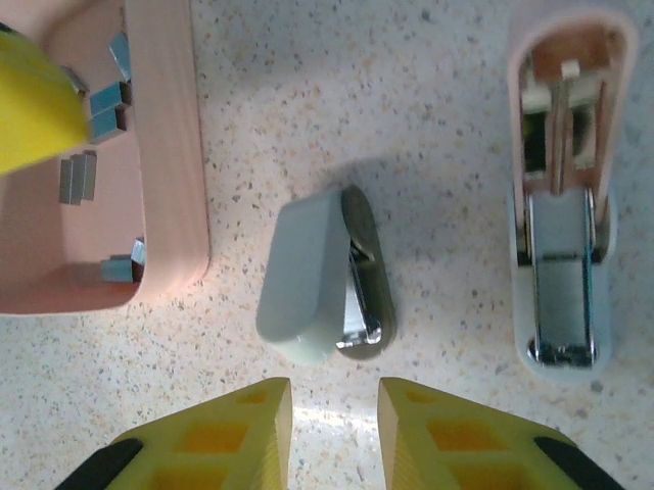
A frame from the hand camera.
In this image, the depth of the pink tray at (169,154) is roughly 17.1cm.
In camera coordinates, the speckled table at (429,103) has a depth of 15.0cm.
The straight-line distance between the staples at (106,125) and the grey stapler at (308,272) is 17.2cm.
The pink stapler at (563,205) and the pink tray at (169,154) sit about 15.0cm from each other.
